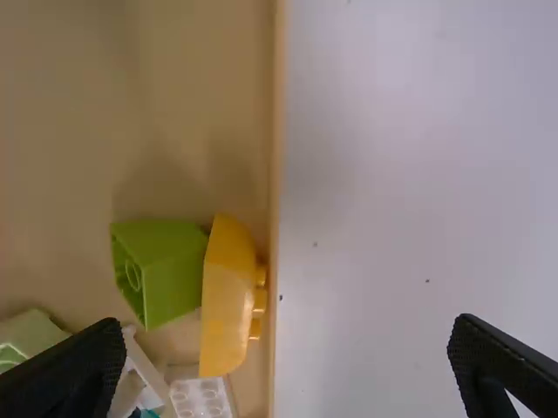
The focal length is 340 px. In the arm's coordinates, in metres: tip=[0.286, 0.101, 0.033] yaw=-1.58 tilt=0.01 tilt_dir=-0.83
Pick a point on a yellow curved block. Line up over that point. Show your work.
Yellow curved block: at (227, 300)
Going straight down, the gripper lands at: (286, 228)
Error right in the image ≈ -0.022 m
Error up in the image ≈ -0.011 m
Image right, in the arm's axes = (cos(yaw), sin(yaw)) = (cos(-1.58), sin(-1.58)) = (-0.009, -1.000)
Image up, in the arm's axes = (-sin(yaw), cos(yaw)) = (1.000, -0.009)
Move = error right × image right + error up × image up = -0.022 × (-0.009, -1.000) + (-0.011) × (1.000, -0.009) = (-0.011, 0.022) m
Target = tip + move = (0.286, 0.101) + (-0.011, 0.022) = (0.275, 0.123) m
Distance to move = √((-0.011)² + 0.022²) = 0.025 m
Lined up already (within 0.02 m)? 0.025 ≥ 0.02, so no
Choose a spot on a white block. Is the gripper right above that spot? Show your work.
White block: at (199, 400)
Going straight down, the gripper lands at: (286, 228)
Error right in the image ≈ -0.051 m
Error up in the image ≈ -0.106 m
Image right, in the arm's axes = (cos(yaw), sin(yaw)) = (cos(-1.58), sin(-1.58)) = (-0.009, -1.000)
Image up, in the arm's axes = (-sin(yaw), cos(yaw)) = (1.000, -0.009)
Move = error right × image right + error up × image up = -0.051 × (-0.009, -1.000) + (-0.106) × (1.000, -0.009) = (-0.106, 0.052) m
Target = tip + move = (0.286, 0.101) + (-0.106, 0.052) = (0.180, 0.153) m
Distance to move = √((-0.106)² + 0.052²) = 0.118 m
Lined up (within 0.02 m)? 0.118 ≥ 0.02, so no
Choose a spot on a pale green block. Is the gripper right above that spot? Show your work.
Pale green block: at (30, 338)
Going straight down, the gripper lands at: (286, 228)
Error right in the image ≈ -0.112 m
Error up in the image ≈ -0.040 m
Image right, in the arm's axes = (cos(yaw), sin(yaw)) = (cos(-1.58), sin(-1.58)) = (-0.009, -1.000)
Image up, in the arm's axes = (-sin(yaw), cos(yaw)) = (1.000, -0.009)
Move = error right × image right + error up × image up = -0.112 × (-0.009, -1.000) + (-0.040) × (1.000, -0.009) = (-0.039, 0.112) m
Target = tip + move = (0.286, 0.101) + (-0.039, 0.112) = (0.247, 0.213) m
Distance to move = √((-0.039)² + 0.112²) = 0.119 m
Lined up (within 0.02 m)? 0.119 ≥ 0.02, so no
